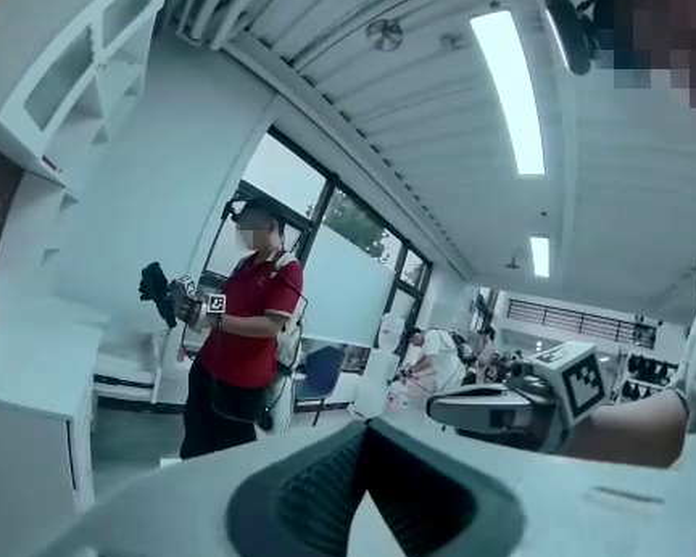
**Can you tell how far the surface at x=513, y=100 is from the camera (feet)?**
3.4

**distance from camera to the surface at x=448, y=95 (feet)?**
5.2

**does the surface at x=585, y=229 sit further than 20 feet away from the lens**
no

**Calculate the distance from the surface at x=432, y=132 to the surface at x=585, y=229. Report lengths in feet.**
6.8

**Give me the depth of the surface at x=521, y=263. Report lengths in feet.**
11.7

